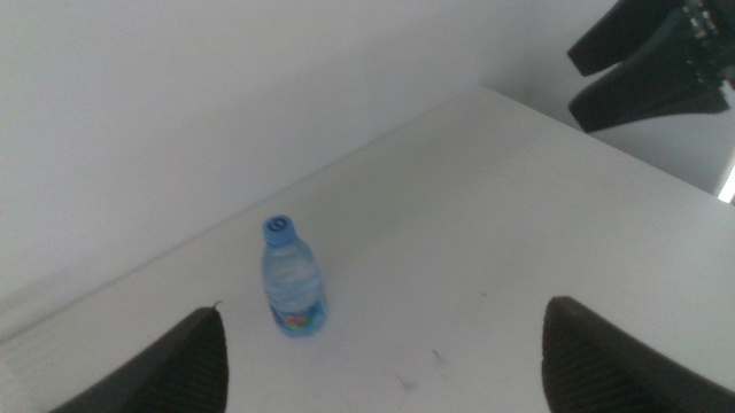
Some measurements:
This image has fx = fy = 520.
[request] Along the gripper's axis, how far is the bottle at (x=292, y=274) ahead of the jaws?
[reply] 376 millimeters
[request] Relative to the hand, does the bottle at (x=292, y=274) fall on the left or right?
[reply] left
